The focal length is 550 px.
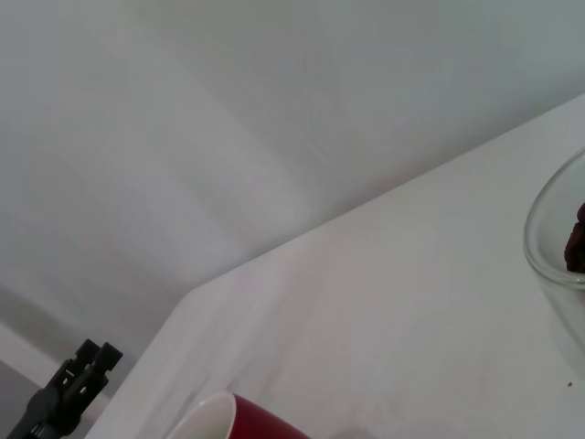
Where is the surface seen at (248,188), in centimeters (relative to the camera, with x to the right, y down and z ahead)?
(-6.0, -3.8, 65.6)

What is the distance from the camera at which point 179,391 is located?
64.5 centimetres

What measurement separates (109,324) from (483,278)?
2.685ft

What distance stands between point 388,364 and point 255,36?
0.318 meters

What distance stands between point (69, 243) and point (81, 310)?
0.622ft

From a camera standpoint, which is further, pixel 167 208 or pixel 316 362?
pixel 167 208

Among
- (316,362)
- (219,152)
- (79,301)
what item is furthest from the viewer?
(79,301)

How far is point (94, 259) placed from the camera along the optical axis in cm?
88.3

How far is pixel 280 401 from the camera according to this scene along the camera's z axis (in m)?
0.450

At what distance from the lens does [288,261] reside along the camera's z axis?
662 millimetres

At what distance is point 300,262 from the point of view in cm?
63.0

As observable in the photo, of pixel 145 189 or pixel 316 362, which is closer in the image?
pixel 316 362

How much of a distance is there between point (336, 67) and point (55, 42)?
1.038 feet

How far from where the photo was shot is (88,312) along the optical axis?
1.010m

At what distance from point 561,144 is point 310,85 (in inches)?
9.11

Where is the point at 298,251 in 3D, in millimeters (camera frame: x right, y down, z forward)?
(0, 36, 661)

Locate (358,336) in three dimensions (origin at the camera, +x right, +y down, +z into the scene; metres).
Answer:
(0.046, 0.089, 0.427)

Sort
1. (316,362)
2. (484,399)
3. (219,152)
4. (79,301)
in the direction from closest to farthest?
(484,399) < (316,362) < (219,152) < (79,301)

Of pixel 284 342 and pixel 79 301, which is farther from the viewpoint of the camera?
pixel 79 301

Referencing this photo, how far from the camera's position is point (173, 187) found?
2.296 ft

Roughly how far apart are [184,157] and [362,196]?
8.56 inches

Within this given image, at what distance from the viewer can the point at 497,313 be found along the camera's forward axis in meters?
0.327

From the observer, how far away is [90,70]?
61.3 centimetres
